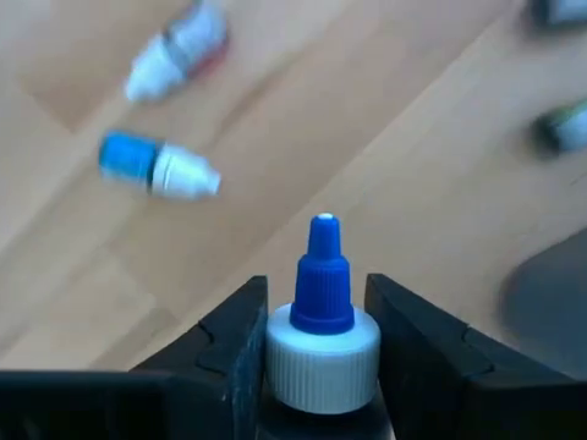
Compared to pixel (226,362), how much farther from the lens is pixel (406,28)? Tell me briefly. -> 119 mm.
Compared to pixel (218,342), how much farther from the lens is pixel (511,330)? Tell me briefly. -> 121 mm.
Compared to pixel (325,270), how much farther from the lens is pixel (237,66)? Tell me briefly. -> 89 mm.
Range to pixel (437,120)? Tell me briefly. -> 181 mm or so.
